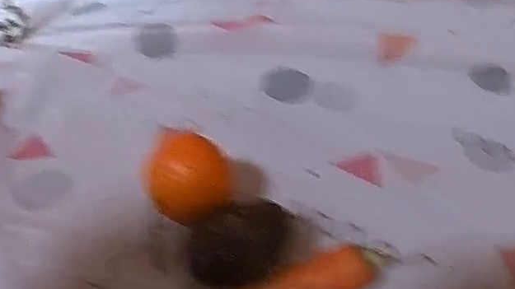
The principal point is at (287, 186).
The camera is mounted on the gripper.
> Could you estimate the x, y, z coordinates of the carrot relative to the camera? I'd like them in mm, and the axes are x right, y up, z forward.
(14, -26, 193)
